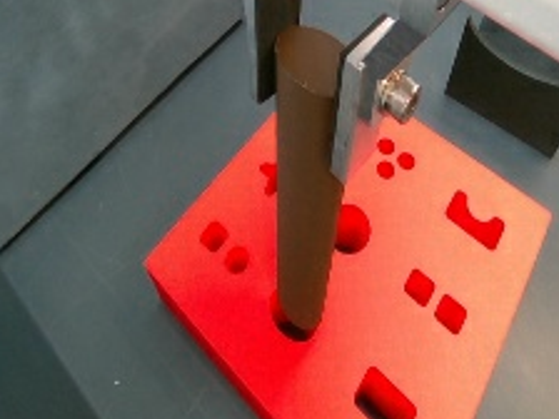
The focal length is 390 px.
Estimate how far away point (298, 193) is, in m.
0.172
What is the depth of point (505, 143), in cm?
40.6
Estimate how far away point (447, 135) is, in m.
0.412
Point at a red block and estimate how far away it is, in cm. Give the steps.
Position in the image: (380, 405)
Opposite edges: (263, 416), (477, 163)
Apparent size = sqrt((477 - 263)^2 + (416 - 163)^2) = 331 px
True size: about 23.2 cm
Depth = focal length * true size / apparent size = 390 * 23.2 / 331 = 27.3 cm
